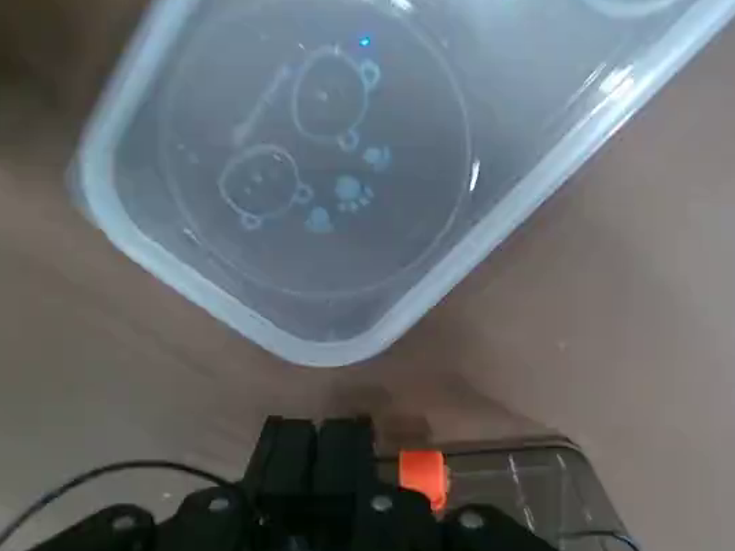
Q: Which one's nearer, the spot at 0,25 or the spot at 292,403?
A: The spot at 0,25
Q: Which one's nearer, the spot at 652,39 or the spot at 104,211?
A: The spot at 652,39
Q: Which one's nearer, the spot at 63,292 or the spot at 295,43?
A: The spot at 295,43
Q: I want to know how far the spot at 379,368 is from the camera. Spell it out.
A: Nineteen centimetres
